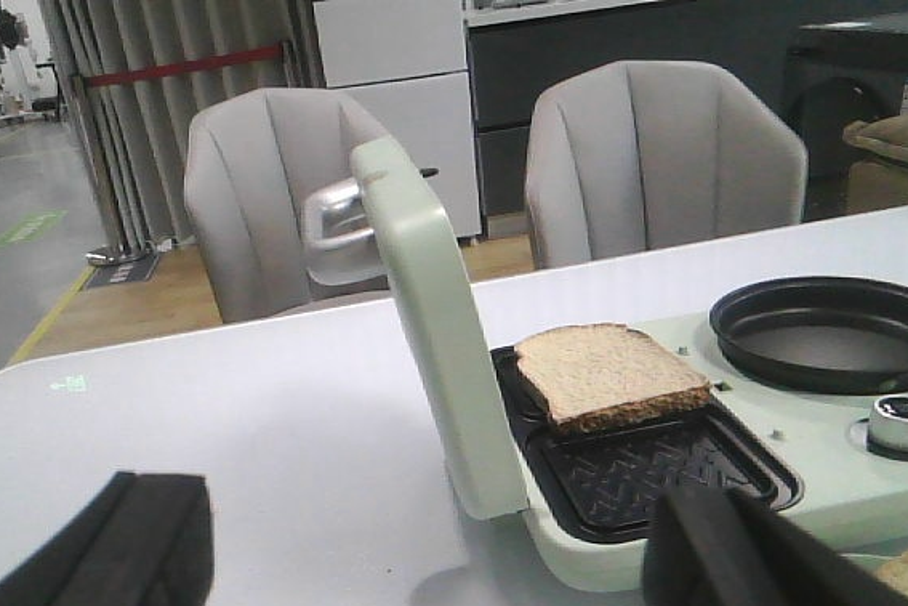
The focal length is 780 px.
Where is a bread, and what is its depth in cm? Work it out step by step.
Location: (604, 375)
Edge pixels: (528, 388), (679, 359)
Apparent size = √((679 − 528)² + (388 − 359)²) = 154 px
Real size ≈ 10.5 cm
Depth = focal length × real size ÷ apparent size = 780 × 10.5 ÷ 154 = 53.2 cm
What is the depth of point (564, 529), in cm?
41.4
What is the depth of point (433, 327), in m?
0.337
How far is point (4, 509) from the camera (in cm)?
60.6
